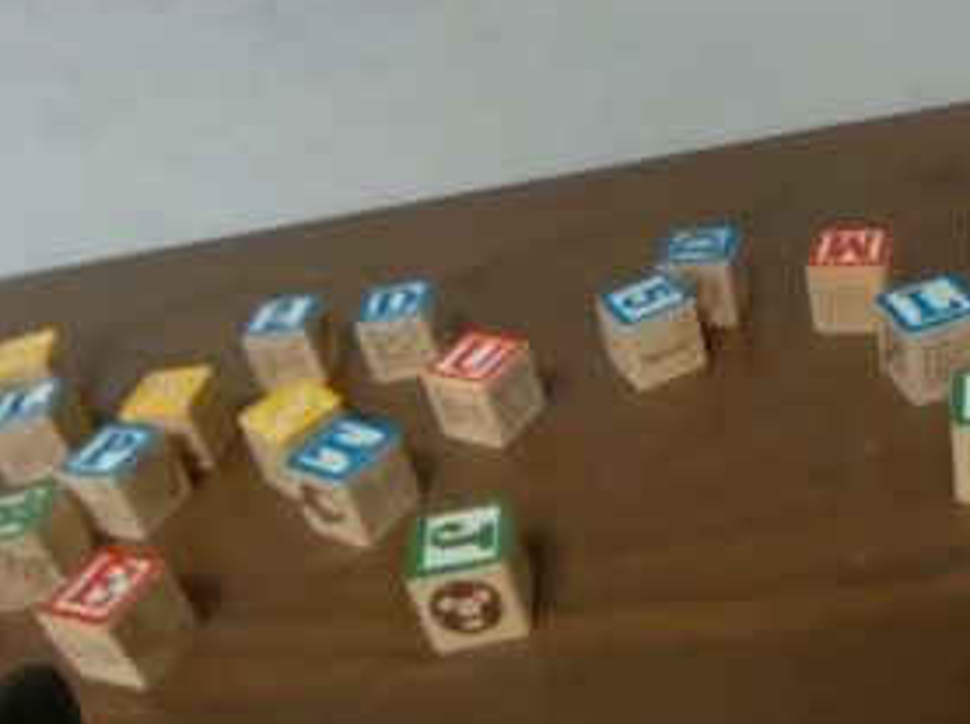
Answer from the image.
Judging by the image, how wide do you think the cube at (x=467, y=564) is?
3.3 cm or so.
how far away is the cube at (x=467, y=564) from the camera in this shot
The depth is 32.7 cm.
